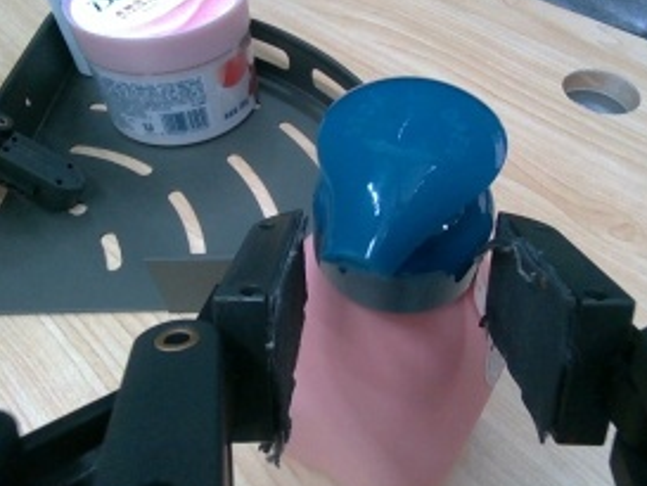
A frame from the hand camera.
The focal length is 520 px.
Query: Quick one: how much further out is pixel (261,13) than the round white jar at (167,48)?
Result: 15 centimeters.
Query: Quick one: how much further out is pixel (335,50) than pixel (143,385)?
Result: 31 centimeters.
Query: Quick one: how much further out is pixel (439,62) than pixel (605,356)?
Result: 28 centimeters.
